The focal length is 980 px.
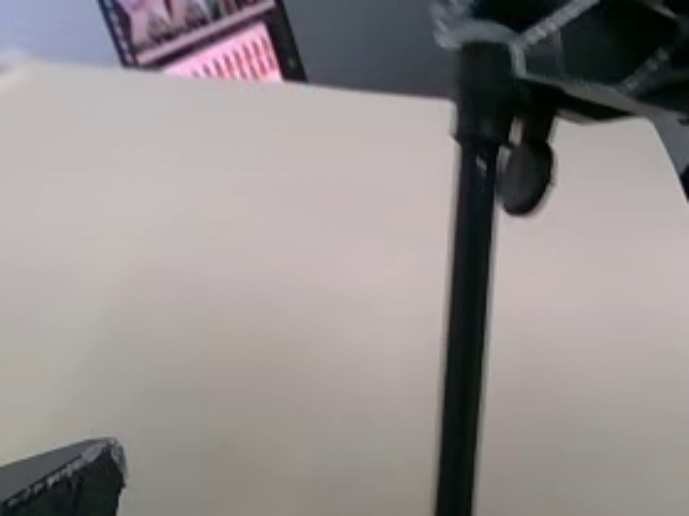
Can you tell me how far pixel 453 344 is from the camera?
157 millimetres

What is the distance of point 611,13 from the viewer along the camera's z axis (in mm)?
146

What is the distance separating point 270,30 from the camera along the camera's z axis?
1.07 meters

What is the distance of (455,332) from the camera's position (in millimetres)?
157

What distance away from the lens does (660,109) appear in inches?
6.09

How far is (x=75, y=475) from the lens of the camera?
0.09 m

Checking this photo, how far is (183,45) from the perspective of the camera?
94.2 cm

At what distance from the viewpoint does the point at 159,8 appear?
92.0 cm
